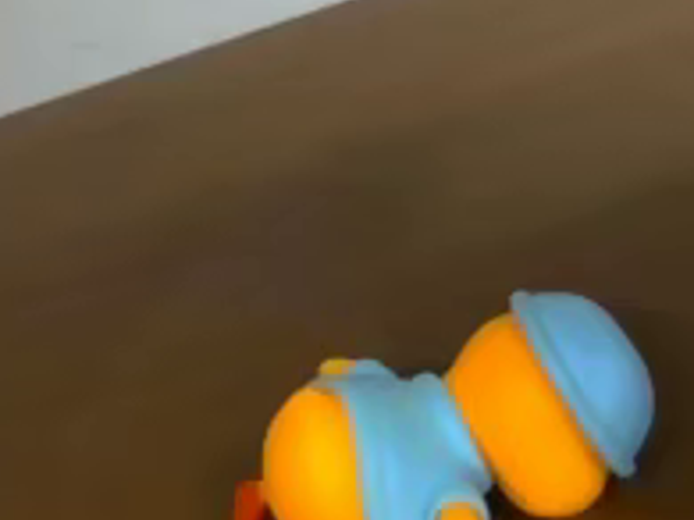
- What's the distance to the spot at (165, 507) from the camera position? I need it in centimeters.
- 34.7 centimeters.
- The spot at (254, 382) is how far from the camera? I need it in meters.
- 0.384 meters.
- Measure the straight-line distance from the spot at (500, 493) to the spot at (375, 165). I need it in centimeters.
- 18.5 centimeters.
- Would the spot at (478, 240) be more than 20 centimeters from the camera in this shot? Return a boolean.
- True
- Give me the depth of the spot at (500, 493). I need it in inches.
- 12.6 inches.
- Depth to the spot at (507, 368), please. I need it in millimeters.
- 301 millimeters.
